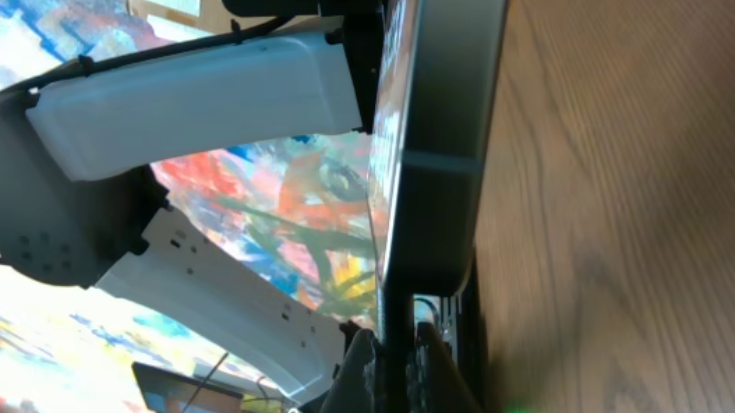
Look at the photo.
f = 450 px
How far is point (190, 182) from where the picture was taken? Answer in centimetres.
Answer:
111.9 cm.
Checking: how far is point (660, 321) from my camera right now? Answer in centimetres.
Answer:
26.7 cm.
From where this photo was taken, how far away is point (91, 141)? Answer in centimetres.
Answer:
26.7 cm.
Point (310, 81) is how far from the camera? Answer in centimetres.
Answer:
24.2 cm.
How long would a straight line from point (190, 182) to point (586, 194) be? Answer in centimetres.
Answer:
96.8 cm.
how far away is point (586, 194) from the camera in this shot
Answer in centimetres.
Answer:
37.4 cm.
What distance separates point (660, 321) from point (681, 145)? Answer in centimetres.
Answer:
11.5 cm.
